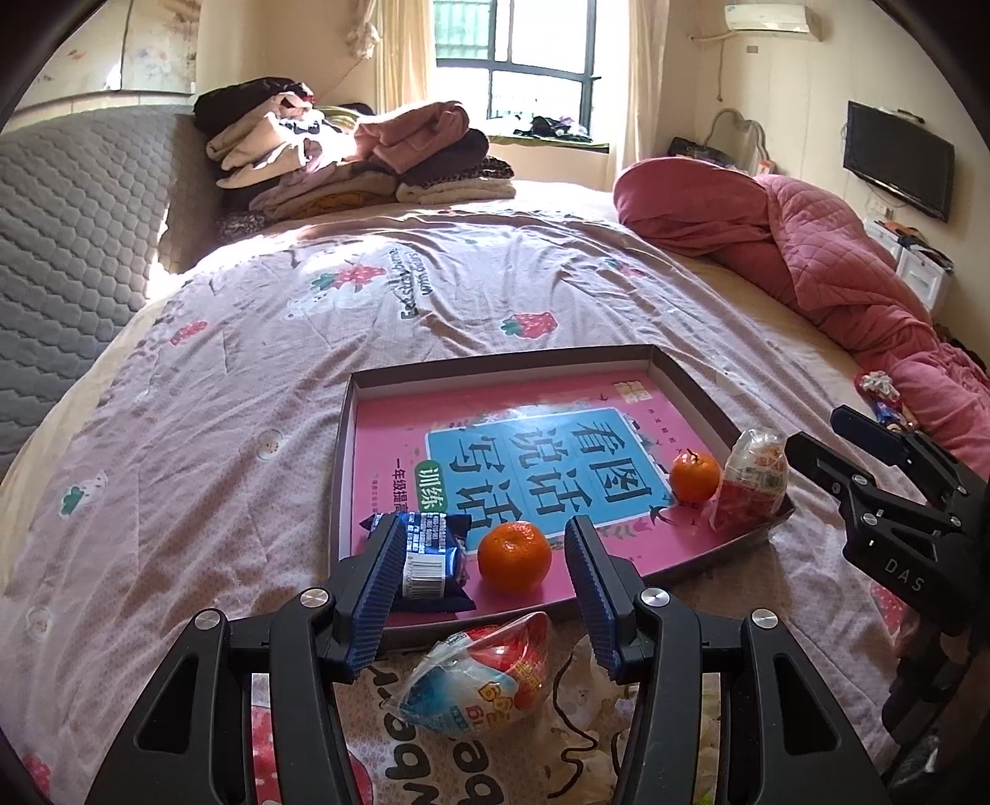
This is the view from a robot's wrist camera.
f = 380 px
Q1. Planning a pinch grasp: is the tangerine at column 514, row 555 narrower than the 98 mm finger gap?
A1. yes

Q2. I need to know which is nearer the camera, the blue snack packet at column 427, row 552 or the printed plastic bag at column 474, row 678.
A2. printed plastic bag

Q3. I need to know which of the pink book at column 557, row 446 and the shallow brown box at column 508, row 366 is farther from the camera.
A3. shallow brown box

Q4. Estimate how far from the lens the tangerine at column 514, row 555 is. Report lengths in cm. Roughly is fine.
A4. 19

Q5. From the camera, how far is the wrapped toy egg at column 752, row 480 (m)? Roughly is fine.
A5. 0.20

